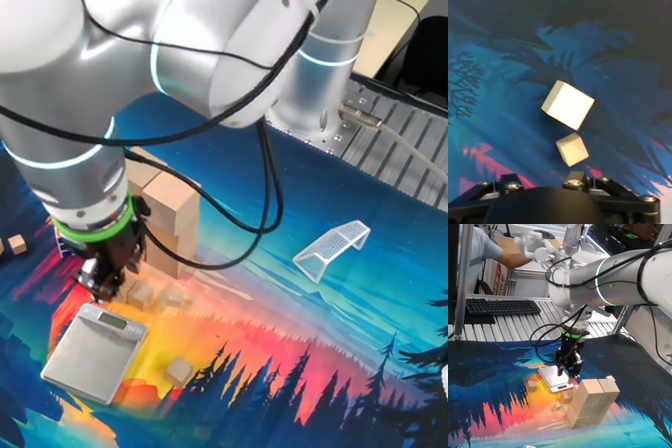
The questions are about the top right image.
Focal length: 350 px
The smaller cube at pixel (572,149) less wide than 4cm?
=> yes
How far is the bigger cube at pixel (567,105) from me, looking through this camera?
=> 29.1cm
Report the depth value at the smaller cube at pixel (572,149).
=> 30.6cm
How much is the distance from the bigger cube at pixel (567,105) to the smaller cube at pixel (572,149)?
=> 4.3cm
